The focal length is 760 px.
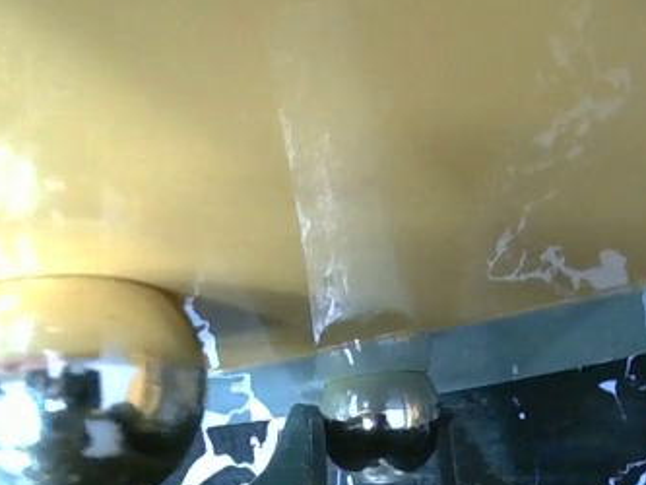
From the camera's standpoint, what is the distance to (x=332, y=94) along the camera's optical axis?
7.3cm

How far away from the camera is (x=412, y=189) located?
3.42 inches

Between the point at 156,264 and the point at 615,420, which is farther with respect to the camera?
the point at 615,420

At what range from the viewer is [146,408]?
0.087 metres

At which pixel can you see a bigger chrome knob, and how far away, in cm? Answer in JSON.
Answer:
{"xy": [64, 388], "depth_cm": 8.2}

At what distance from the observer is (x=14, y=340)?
0.084 meters

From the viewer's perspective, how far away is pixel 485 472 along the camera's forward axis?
0.104 m

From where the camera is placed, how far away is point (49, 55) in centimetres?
6.6

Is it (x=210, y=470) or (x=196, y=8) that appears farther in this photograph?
(x=210, y=470)

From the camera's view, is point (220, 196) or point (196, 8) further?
point (220, 196)

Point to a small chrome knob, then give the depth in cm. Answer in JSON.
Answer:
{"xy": [381, 416], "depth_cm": 12.7}

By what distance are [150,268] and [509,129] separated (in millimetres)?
46

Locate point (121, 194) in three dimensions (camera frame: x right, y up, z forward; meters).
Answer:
(-0.021, 0.005, 0.082)

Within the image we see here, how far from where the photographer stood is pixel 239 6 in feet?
0.208

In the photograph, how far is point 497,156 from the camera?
0.273 feet

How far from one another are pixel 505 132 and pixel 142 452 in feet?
0.175

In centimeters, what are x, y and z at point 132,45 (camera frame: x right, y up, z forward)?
(-1.5, 1.6, 6.6)

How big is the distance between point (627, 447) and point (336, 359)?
83mm
